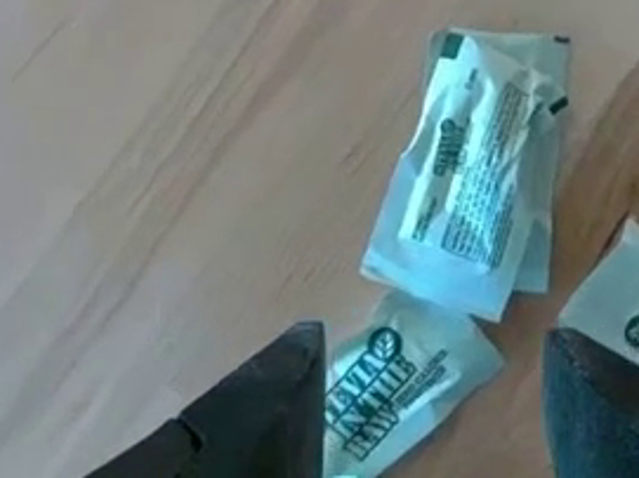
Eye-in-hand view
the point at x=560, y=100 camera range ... 17.8 centimetres
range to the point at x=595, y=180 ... 18.2 centimetres
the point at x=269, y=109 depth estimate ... 19.0 centimetres
